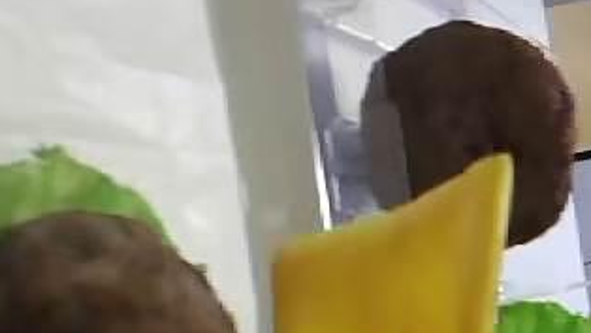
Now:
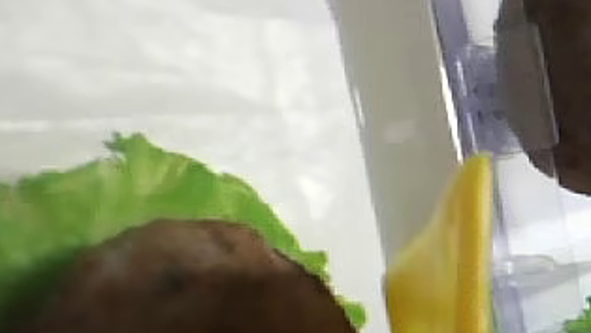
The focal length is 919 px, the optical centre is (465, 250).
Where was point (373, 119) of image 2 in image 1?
[250, 167]
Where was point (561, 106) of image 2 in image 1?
[414, 175]
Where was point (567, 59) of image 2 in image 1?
[420, 136]
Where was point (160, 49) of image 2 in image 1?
[74, 87]
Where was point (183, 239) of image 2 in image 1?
[96, 223]
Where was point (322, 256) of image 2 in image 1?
[203, 267]
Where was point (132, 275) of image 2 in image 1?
[56, 243]
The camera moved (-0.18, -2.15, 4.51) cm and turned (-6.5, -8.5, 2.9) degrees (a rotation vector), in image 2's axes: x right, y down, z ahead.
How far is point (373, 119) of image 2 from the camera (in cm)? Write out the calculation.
In image 1: (250, 167)
Lens distortion: small
Corrected for the turn = (250, 167) rotated by (6.5, 8.5, -2.9) degrees = (381, 71)
Shift in y = 71 - 119 = -48 px
Pixels from centre = 71 - 250 = -179 px
Depth = (focal length × move down - pixels from centre × move ahead) / shift = (919 × (-2.15) - (-179) × 4.51) / (-48) = (-1975.85 - (-807.29)) / (-48) = -1168.56 / (-48) = 24.3 cm
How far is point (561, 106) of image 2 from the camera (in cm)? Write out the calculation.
In image 1: (414, 175)
Lens distortion: small
Corrected for the turn = (414, 175) rotated by (6.5, 8.5, -2.9) degrees = (545, 67)
Shift in y = 67 - 106 = -39 px
Pixels from centre = 67 - 250 = -183 px
Depth = (focal length × move down - pixels from centre × move ahead) / shift = (919 × (-2.15) - (-183) × 4.51) / (-39) = (-1975.85 - (-825.33)) / (-39) = -1150.52 / (-39) = 29.5 cm
